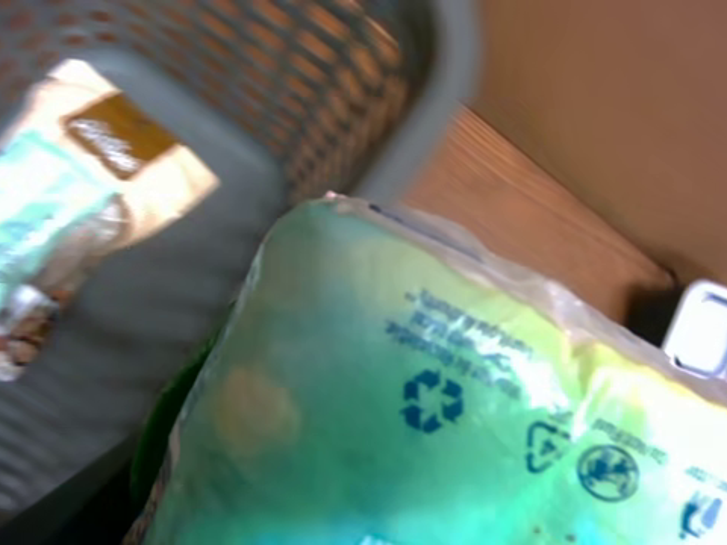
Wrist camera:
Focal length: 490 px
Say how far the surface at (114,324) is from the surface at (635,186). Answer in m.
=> 0.539 m.
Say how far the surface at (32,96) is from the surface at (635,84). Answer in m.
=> 0.513 m.
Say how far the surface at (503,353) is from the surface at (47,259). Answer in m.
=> 0.373 m.
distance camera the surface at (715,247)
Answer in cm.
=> 54.3 cm.
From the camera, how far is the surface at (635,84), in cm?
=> 44.6 cm.
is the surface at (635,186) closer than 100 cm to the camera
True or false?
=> True.
